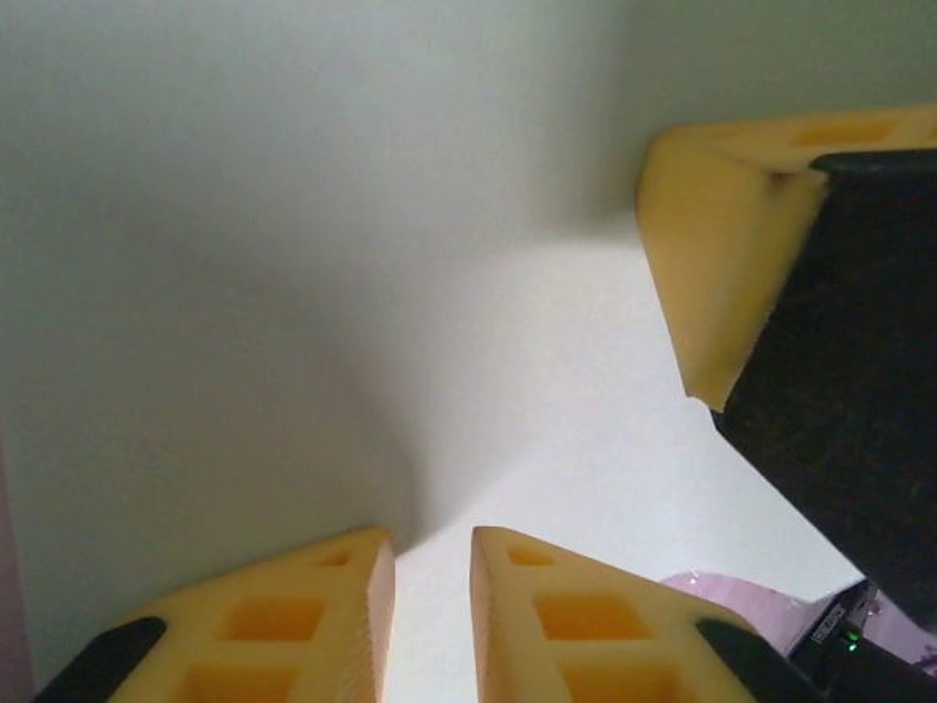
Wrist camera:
distance from fingertips to the sheet at (323, 183)? Use a full sentence.
Answer:
Distance from the claw tips to the sheet at (323, 183) is estimated at 5.8 centimetres.
